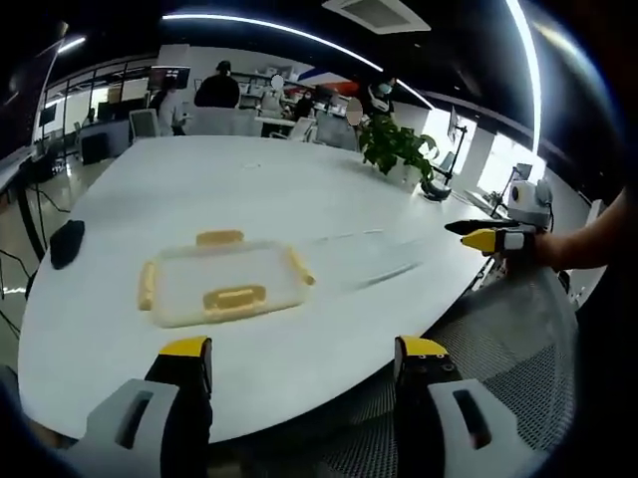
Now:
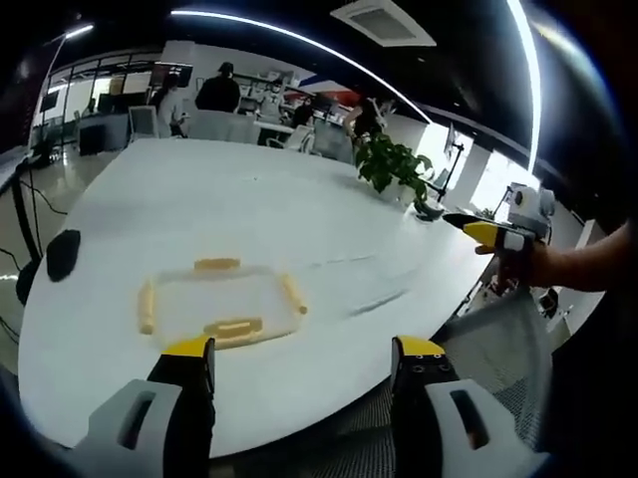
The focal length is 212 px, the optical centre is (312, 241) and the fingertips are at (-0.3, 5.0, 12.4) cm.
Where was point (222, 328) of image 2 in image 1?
[223, 296]
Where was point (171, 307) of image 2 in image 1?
[172, 282]
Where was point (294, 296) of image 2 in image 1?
[300, 266]
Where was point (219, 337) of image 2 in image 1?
[220, 308]
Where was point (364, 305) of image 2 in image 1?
[373, 277]
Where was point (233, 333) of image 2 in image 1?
[235, 302]
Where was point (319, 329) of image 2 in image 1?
[326, 301]
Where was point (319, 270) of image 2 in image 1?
[325, 244]
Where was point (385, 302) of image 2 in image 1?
[395, 274]
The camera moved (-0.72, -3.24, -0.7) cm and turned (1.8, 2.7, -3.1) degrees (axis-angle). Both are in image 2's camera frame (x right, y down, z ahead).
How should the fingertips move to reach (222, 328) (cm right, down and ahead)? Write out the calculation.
In image 1: (223, 296)
Lens distortion: too large to triangulate
Depth ~ 17.6 cm
Right of the camera ~ -8.6 cm
Down from the camera ~ 8.3 cm
From the fingertips = (right, down, depth) - fingertips = (-8.6, 8.3, 17.6) - (-0.3, 5.0, 12.4) = (-8.3, 3.3, 5.2) cm
Is that point where the fingertips would close? no
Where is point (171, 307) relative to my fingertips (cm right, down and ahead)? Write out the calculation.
In image 1: (172, 282)
Lens distortion: too large to triangulate
Depth ~ 19.6 cm
Right of the camera ~ -16.3 cm
Down from the camera ~ 7.7 cm
From the fingertips = (right, down, depth) - fingertips = (-16.3, 7.7, 19.6) - (-0.3, 5.0, 12.4) = (-16.0, 2.7, 7.2) cm
Is that point where the fingertips would close? no
